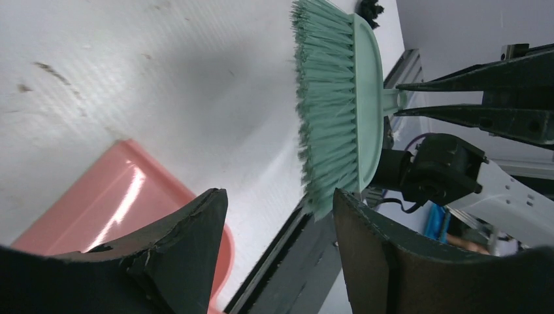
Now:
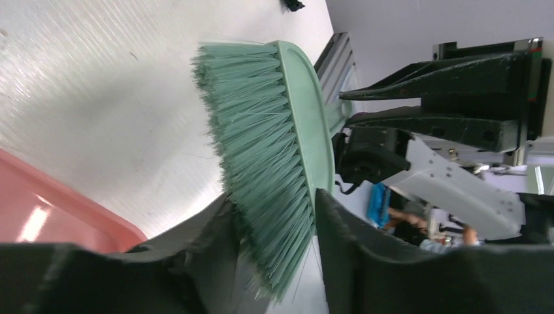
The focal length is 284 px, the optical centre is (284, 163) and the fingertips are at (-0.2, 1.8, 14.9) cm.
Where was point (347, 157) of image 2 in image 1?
[411, 176]
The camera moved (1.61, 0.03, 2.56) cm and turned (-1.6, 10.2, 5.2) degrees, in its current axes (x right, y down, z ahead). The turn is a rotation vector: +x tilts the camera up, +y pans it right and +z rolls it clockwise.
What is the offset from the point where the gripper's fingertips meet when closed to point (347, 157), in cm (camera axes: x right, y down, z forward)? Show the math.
Match in image 1: (411, 176)
Lens distortion: small
With the camera's turn undone = (411, 176) rotated by (1.6, -10.2, -5.2) degrees = (355, 159)
Disparity in x = 355 - 347 = 8 px, too small to triangulate
Estimated depth ≈ 36.5 cm
Right of the camera = (x - centre x) · depth / focal length = (347 - 284) · 36.5 / 284 = 8.1 cm
Down from the camera = (y - centre y) · depth / focal length = (157 - 163) · 36.5 / 284 = -0.8 cm
From the fingertips = (right, down, depth) - fingertips = (8.1, -0.8, 36.5) - (-0.2, 1.8, 14.9) = (8.3, -2.6, 21.6) cm
Would the fingertips close on that exact spot? no
